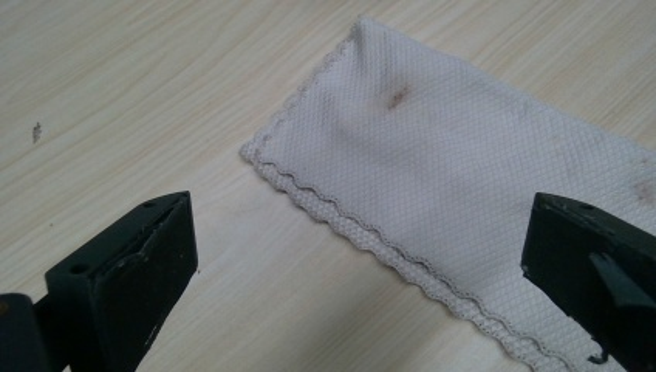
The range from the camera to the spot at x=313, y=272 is 172 mm.
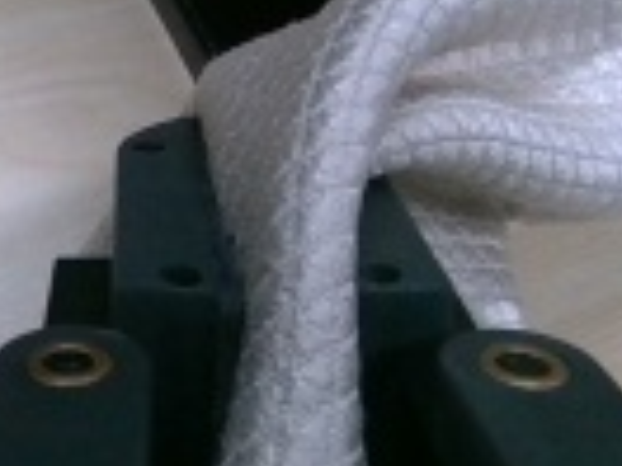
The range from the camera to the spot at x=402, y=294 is 86 mm.
